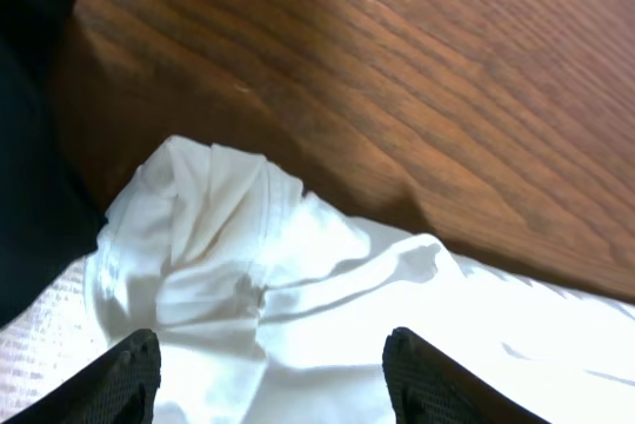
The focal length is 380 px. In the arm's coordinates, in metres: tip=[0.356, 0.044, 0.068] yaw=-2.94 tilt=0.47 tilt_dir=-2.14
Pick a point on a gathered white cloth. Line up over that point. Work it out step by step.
Gathered white cloth: pixel (274, 284)
Spot straight below the gripper: (214, 270)
Offset right in the picture ≈ 0.029 m
Offset up in the picture ≈ -0.010 m
Picture right, in the arm's axes = (cos(yaw), sin(yaw)) = (cos(-2.94), sin(-2.94)) = (-0.980, -0.200)
Picture up, in the arm's axes = (-sin(yaw), cos(yaw)) = (0.200, -0.980)
Move = offset right · picture right + offset up · picture up = 0.029 · (-0.980, -0.200) + (-0.010) · (0.200, -0.980) = (-0.030, 0.004) m
Target = tip + move = (0.356, 0.044) + (-0.030, 0.004) = (0.326, 0.048) m
Distance to move = √((-0.030)² + 0.004²) = 0.030 m
Lined up before the move (within 0.02 m)? 0.030 ≥ 0.02, so no
